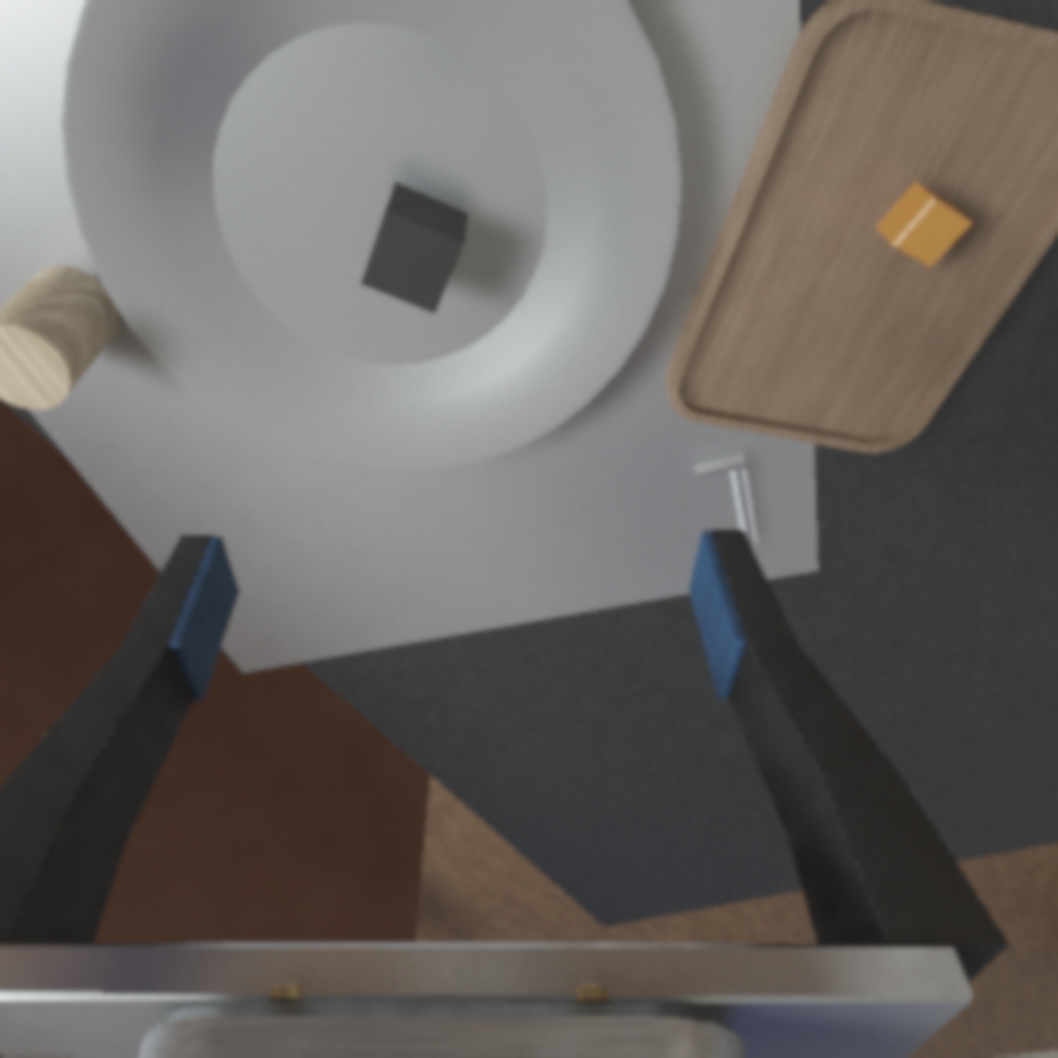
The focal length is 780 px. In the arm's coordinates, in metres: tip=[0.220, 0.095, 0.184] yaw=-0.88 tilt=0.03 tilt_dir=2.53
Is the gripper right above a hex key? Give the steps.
Hex key: pixel (739, 489)
Going straight down, the gripper lands at: (491, 168)
Gap right in the picture: about 0.140 m
Gap up in the picture: about -0.173 m
Picture right, in the arm's axes = (cos(yaw), sin(yaw)) = (cos(-0.88), sin(-0.88)) = (0.637, -0.771)
Picture up, in the arm's axes = (-sin(yaw), cos(yaw)) = (0.771, 0.637)
Move = gap right * picture right + gap up * picture up = 0.140 * (0.637, -0.771) + (-0.173) * (0.771, 0.637) = (-0.044, -0.218) m
Goal = tip + move = (0.220, 0.095) + (-0.044, -0.218) = (0.176, -0.123) m
Length of the move = sqrt((-0.044)^2 + (-0.218)^2) = 0.222 m
Lined up (within 0.02 m)? 0.222 >= 0.02, so no
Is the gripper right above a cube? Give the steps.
Cube: pixel (414, 249)
Going straight down, the gripper lands at: (491, 168)
Gap right in the picture: about -0.031 m
Gap up in the picture: about -0.021 m
Picture right, in the arm's axes = (cos(yaw), sin(yaw)) = (cos(-0.88), sin(-0.88)) = (0.637, -0.771)
Picture up, in the arm's axes = (-sin(yaw), cos(yaw)) = (0.771, 0.637)
Move = gap right * picture right + gap up * picture up = -0.031 * (0.637, -0.771) + (-0.021) * (0.771, 0.637) = (-0.036, 0.011) m
Goal = tip + move = (0.220, 0.095) + (-0.036, 0.011) = (0.184, 0.106) m
Length of the move = sqrt((-0.036)^2 + 0.011^2) = 0.038 m
Lined up (within 0.02 m)? 0.038 >= 0.02, so no
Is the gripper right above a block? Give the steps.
Block: pixel (924, 224)
Going straight down, the gripper lands at: (491, 168)
Gap right in the picture: about 0.181 m
Gap up in the picture: about -0.017 m
Picture right, in the arm's axes = (cos(yaw), sin(yaw)) = (cos(-0.88), sin(-0.88)) = (0.637, -0.771)
Picture up, in the arm's axes = (-sin(yaw), cos(yaw)) = (0.771, 0.637)
Move = gap right * picture right + gap up * picture up = 0.181 * (0.637, -0.771) + (-0.017) * (0.771, 0.637) = (0.102, -0.150) m
Goal = tip + move = (0.220, 0.095) + (0.102, -0.150) = (0.322, -0.055) m
Length of the move = sqrt(0.102^2 + (-0.150)^2) = 0.181 m
Lined up (within 0.02 m)? 0.181 >= 0.02, so no
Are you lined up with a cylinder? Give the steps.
Cylinder: pixel (45, 337)
Going straight down, the gripper lands at: (491, 168)
Gap right in the picture: about -0.191 m
Gap up in the picture: about -0.051 m
Picture right, in the arm's axes = (cos(yaw), sin(yaw)) = (cos(-0.88), sin(-0.88)) = (0.637, -0.771)
Picture up, in the arm's axes = (-sin(yaw), cos(yaw)) = (0.771, 0.637)
Move = gap right * picture right + gap up * picture up = -0.191 * (0.637, -0.771) + (-0.051) * (0.771, 0.637) = (-0.161, 0.115) m
Goal = tip + move = (0.220, 0.095) + (-0.161, 0.115) = (0.059, 0.210) m
Length of the move = sqrt((-0.161)^2 + 0.115^2) = 0.198 m
Lined up (within 0.02 m)? 0.198 >= 0.02, so no
